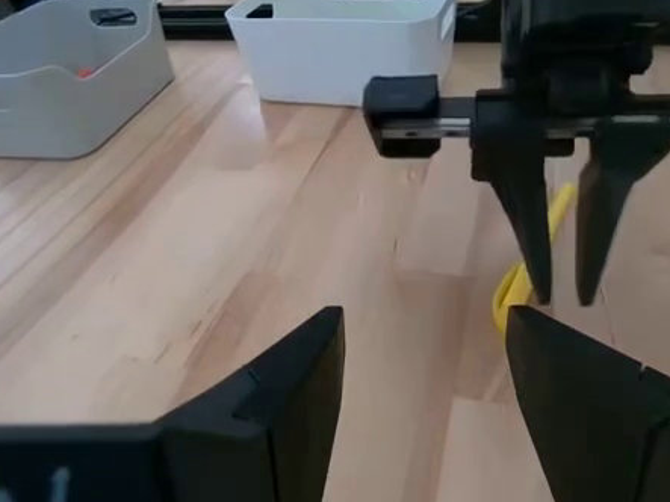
Q1. how far is the yellow marker at (516, 291) away from the gripper tips
In cm, please. Reply in plain English.
A1. roughly 17.4 cm

